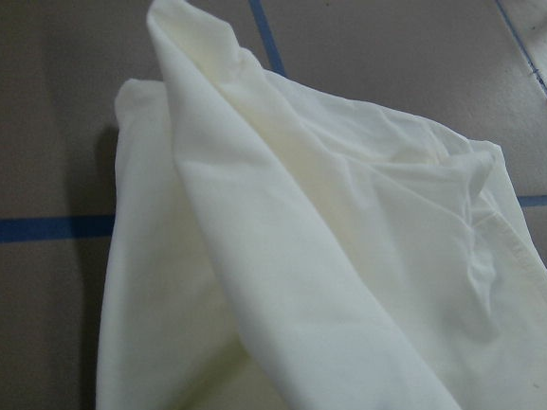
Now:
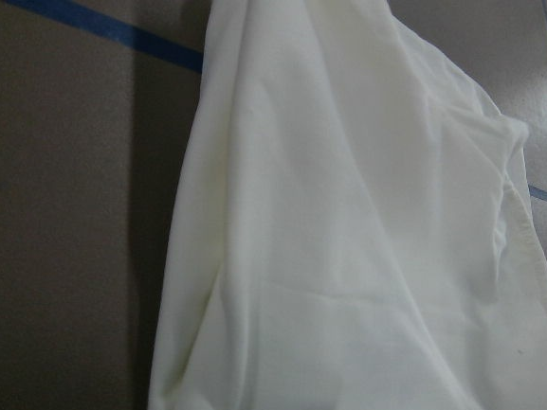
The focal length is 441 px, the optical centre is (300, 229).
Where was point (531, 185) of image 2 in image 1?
[518, 195]
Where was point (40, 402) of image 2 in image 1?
out of view
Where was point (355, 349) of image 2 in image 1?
out of view
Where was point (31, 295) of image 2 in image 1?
out of view
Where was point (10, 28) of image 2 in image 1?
out of view
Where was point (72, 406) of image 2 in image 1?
out of view
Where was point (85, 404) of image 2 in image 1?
out of view
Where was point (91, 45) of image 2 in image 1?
out of view
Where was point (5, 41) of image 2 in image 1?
out of view
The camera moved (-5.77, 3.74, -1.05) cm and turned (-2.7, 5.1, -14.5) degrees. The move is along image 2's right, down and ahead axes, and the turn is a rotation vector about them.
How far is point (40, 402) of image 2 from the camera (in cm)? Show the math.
In image 1: out of view, so can't triangulate
Depth: about 12.6 cm
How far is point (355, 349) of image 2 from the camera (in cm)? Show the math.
In image 1: out of view, so can't triangulate
Depth: about 19.2 cm
